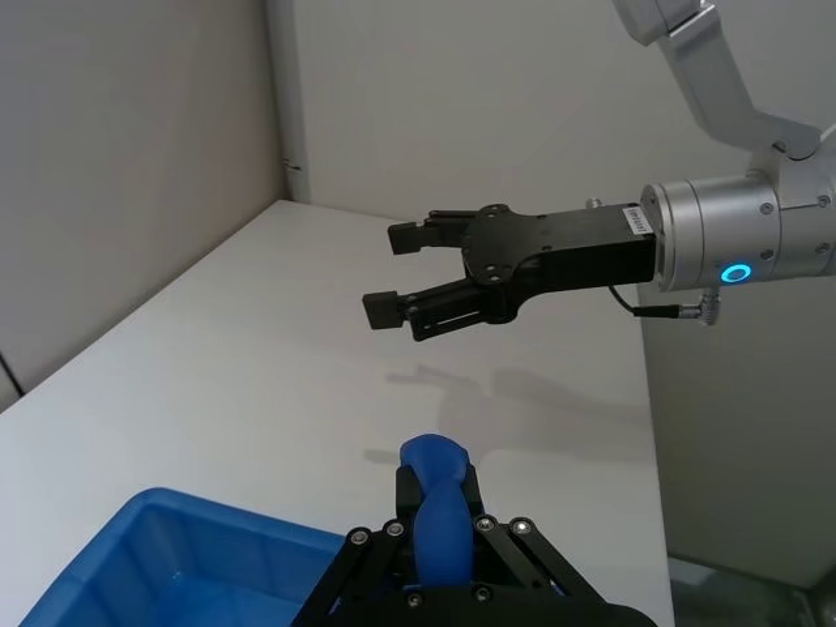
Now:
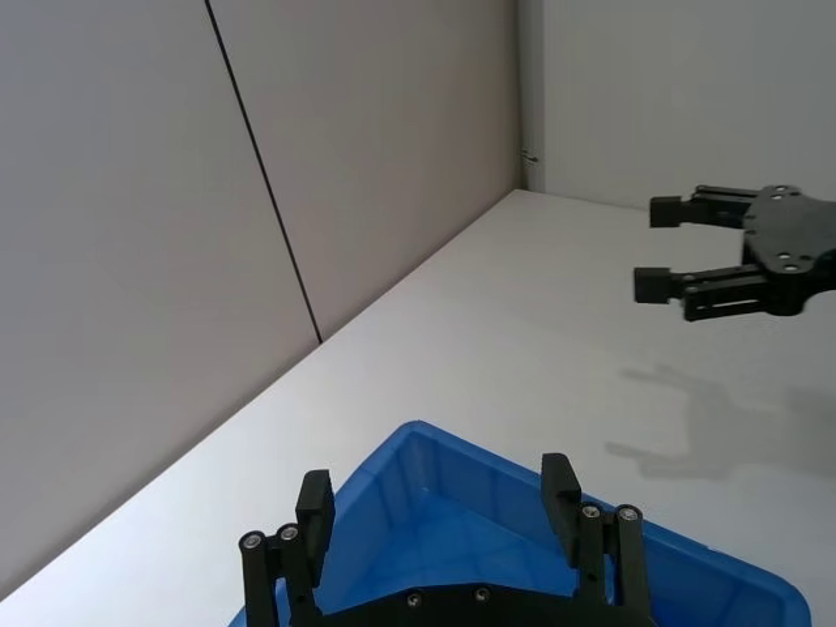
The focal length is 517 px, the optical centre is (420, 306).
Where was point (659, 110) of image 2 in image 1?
[413, 121]
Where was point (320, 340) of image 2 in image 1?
[20, 392]
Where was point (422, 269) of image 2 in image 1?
[167, 292]
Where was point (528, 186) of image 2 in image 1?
[292, 196]
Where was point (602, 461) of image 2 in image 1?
[390, 489]
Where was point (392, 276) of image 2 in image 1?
[127, 302]
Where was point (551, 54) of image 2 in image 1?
[304, 56]
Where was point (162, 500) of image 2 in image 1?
out of view
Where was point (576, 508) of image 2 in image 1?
on the gripper
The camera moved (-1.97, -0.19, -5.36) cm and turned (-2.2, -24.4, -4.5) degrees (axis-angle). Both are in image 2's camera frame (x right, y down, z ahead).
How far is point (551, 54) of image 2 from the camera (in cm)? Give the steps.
In image 1: (304, 56)
Lens distortion: small
Without the rotation = (304, 56) rotated by (2.2, 24.4, 4.5) degrees = (549, 30)
Disparity in y = 30 - 54 = -24 px
Pixels from centre = 30 - 306 = -276 px
Depth = (focal length * move down - pixels from centre * move ahead) / disparity = (517 * (-0.19) - (-276) * (-5.36)) / (-24) = (-98.23 - 1479.36) / (-24) = -1577.59 / (-24) = 65.7 cm
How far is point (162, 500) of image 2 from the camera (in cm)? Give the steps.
In image 1: out of view, so can't triangulate
Depth by eye ≈ 42.0 cm
